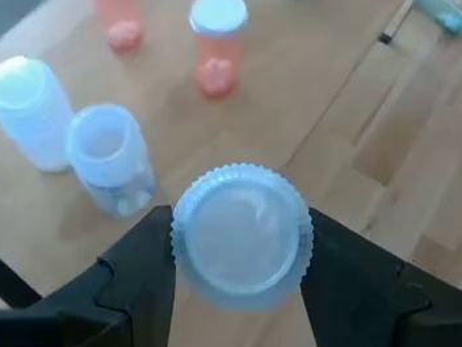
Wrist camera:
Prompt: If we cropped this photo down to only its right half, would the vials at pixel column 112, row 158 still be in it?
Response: no

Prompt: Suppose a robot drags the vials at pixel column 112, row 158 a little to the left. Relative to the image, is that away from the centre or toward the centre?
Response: away from the centre

